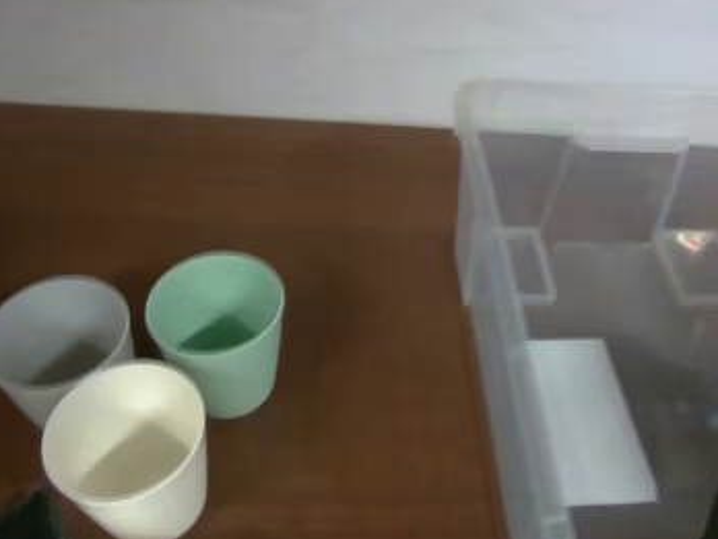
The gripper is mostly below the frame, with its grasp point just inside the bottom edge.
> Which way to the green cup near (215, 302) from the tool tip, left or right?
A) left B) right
A) left
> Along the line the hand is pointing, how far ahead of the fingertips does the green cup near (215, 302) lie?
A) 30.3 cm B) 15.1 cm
A) 30.3 cm
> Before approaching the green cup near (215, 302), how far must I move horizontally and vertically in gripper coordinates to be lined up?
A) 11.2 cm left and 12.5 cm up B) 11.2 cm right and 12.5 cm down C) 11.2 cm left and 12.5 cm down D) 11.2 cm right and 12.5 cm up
C) 11.2 cm left and 12.5 cm down
